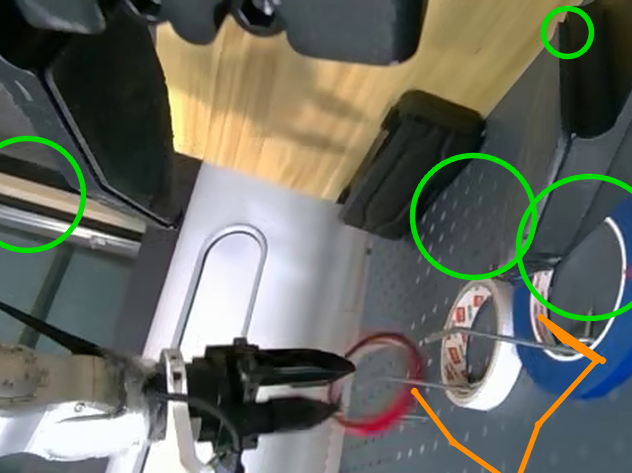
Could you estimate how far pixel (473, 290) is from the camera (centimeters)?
Looking through the camera, pixel (473, 290) is about 40.0 cm away.
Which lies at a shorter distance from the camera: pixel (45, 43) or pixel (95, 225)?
In the comparison between pixel (45, 43) and pixel (95, 225), the closer to the camera is pixel (45, 43).
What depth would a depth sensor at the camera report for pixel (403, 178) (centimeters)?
Relative to the camera, pixel (403, 178) sits at a depth of 55.2 cm.
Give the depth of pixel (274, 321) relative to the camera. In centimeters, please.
The z-distance from the camera to pixel (274, 321) is 92.2 cm.
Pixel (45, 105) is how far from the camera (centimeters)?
Pixel (45, 105) lies at roughly 9.2 cm from the camera.
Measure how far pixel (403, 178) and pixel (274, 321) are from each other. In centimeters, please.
As the crow flies, pixel (403, 178) to pixel (274, 321) is 44.1 cm.
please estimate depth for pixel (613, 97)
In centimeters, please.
The photo places pixel (613, 97) at a depth of 7.7 cm.
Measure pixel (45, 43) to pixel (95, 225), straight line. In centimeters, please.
The direct distance between pixel (45, 43) and pixel (95, 225) works out to 216.4 cm.
